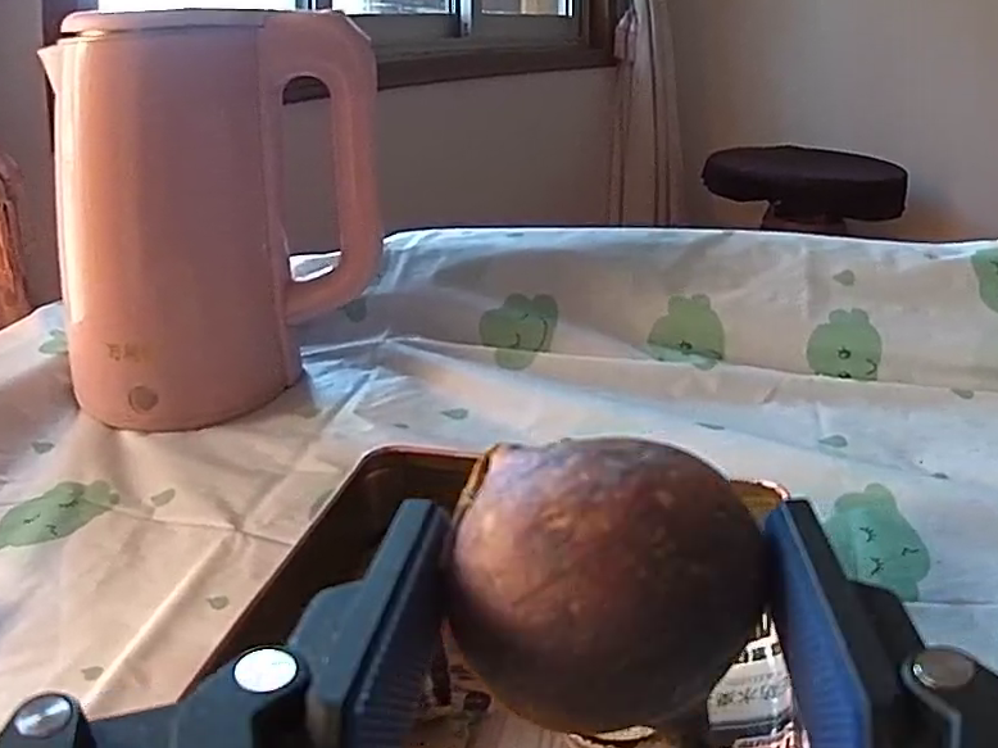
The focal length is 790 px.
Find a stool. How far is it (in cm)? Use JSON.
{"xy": [802, 181], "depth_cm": 203.8}
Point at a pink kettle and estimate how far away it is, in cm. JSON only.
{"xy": [205, 213], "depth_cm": 35.4}
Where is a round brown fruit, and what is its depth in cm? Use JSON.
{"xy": [603, 585], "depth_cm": 9.6}
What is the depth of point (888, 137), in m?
2.41
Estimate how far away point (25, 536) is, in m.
0.26
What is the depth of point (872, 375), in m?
0.44
